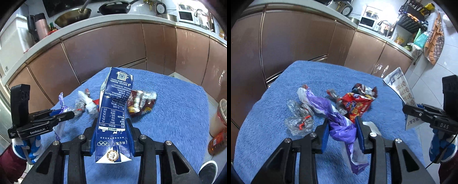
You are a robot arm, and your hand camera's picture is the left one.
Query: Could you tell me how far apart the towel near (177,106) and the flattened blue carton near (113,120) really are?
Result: Close to 232 mm.
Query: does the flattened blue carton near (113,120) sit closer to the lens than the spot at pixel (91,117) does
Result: Yes.
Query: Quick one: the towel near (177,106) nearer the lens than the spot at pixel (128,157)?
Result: No.
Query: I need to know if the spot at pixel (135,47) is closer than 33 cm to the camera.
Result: No.
